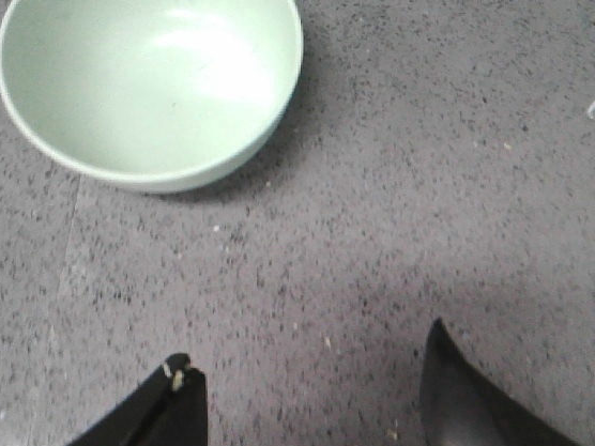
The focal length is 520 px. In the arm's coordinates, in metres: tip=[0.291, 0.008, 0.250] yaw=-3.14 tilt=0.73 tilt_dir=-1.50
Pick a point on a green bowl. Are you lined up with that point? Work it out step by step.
Green bowl: at (146, 95)
Going straight down, the gripper lands at: (328, 417)
Gap right in the picture ~ -0.093 m
Gap up in the picture ~ 0.170 m
Picture right, in the arm's axes = (cos(yaw), sin(yaw)) = (cos(-3.14), sin(-3.14)) = (-1.000, -0.002)
Picture up, in the arm's axes = (-sin(yaw), cos(yaw)) = (0.002, -1.000)
Move = gap right * picture right + gap up * picture up = -0.093 * (-1.000, -0.002) + 0.170 * (0.002, -1.000) = (0.093, -0.170) m
Goal = tip + move = (0.291, 0.008) + (0.093, -0.170) = (0.384, -0.162) m
Distance to move = sqrt(0.093**2 + (-0.170)**2) = 0.194 m
Lined up (within 0.02 m)? 0.194 >= 0.02, so no
